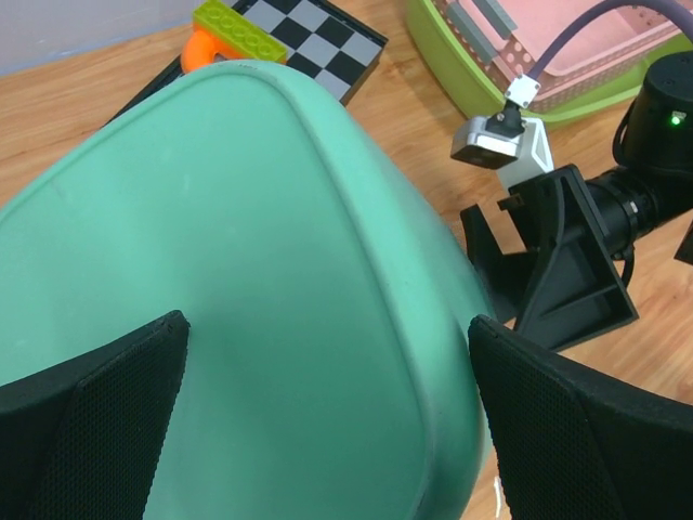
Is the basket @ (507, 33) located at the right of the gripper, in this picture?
Yes
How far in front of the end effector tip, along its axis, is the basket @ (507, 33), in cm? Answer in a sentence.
Counting only the direction the gripper points, the basket @ (507, 33) is ahead of the jaw tips by 39.3 cm.
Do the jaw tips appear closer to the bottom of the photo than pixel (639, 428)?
No.
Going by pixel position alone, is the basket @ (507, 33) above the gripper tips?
Yes.
